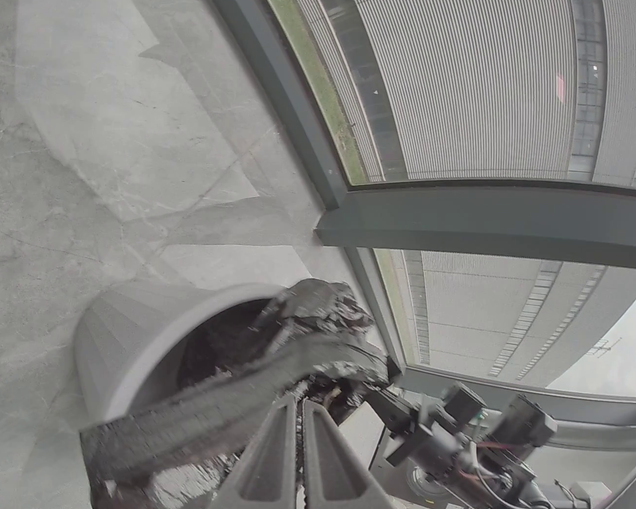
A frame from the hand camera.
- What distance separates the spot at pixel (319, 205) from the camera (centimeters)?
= 62.8
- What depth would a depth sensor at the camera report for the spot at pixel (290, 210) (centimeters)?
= 53.7
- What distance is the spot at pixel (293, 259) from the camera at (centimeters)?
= 55.6
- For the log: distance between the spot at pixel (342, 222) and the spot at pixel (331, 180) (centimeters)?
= 10.3
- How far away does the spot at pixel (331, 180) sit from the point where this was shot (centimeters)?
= 58.9
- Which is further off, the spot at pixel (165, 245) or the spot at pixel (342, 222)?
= spot at pixel (342, 222)
